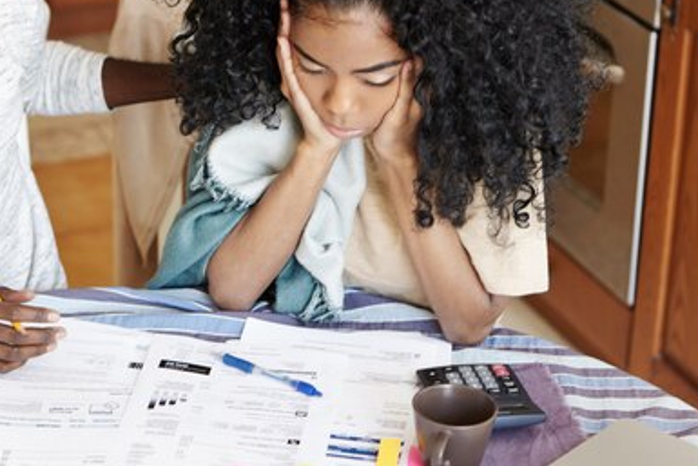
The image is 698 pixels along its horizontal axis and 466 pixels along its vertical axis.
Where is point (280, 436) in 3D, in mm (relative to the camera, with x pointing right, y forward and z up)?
(-66, 1555, -196)

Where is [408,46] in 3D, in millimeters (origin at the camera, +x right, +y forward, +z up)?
(61, 1652, 189)

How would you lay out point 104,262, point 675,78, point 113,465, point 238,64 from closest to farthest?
1. point 113,465
2. point 238,64
3. point 675,78
4. point 104,262

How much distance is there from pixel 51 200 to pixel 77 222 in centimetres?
12

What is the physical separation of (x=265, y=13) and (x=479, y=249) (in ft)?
1.14

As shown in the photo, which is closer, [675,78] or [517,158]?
[517,158]

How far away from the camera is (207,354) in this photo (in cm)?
168

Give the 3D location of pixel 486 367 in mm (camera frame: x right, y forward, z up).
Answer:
(140, 1648, -136)

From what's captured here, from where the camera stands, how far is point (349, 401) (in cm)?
161

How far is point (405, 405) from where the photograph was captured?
5.29 ft

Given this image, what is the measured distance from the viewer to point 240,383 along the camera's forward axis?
5.36ft

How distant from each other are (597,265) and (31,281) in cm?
117

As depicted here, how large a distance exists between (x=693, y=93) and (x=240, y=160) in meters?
0.99

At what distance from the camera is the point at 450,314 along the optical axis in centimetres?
174

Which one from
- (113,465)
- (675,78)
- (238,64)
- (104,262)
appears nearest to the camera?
(113,465)

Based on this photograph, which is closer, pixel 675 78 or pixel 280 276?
pixel 280 276

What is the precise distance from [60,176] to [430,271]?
2036 millimetres

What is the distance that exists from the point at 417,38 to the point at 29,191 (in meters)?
0.69

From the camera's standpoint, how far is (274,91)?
182cm

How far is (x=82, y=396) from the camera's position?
1601 mm

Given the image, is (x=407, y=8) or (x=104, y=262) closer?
(x=407, y=8)

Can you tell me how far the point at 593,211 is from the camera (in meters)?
2.86

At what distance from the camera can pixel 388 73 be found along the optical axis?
5.50 feet
